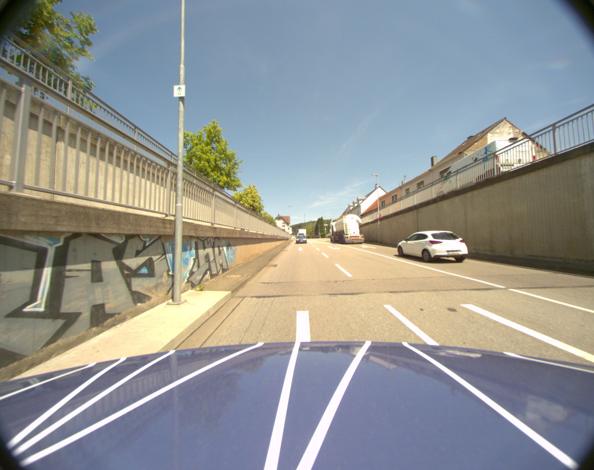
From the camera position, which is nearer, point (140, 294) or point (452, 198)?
point (140, 294)

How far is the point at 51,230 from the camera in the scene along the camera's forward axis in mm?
2315

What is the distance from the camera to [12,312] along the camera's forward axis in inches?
81.5

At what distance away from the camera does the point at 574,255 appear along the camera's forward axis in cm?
740

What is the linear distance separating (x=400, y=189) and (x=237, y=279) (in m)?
35.0

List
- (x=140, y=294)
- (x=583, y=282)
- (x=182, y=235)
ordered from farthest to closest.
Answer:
(x=583, y=282) → (x=182, y=235) → (x=140, y=294)

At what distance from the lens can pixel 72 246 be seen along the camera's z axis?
2.51 metres

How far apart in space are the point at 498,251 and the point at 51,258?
14.9 metres

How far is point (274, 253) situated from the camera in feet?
56.1

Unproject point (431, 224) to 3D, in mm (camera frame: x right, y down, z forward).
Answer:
(9890, -948, 15458)

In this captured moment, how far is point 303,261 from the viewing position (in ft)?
42.4

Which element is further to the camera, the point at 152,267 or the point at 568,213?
the point at 568,213

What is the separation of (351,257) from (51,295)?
13762mm

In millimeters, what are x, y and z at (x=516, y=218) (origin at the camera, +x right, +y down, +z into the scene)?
(9829, -851, 9399)

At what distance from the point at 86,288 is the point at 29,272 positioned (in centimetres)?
66

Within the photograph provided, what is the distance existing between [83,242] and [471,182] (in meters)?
16.9

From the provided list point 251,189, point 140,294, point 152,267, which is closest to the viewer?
point 140,294

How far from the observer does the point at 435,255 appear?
9.01 metres

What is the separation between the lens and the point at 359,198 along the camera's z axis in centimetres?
5728

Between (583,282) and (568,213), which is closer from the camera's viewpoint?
(583,282)

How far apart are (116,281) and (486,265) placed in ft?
43.5

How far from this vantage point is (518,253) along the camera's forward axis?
9.31 meters

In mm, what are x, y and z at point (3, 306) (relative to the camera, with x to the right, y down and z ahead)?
(-2846, 662, 2017)
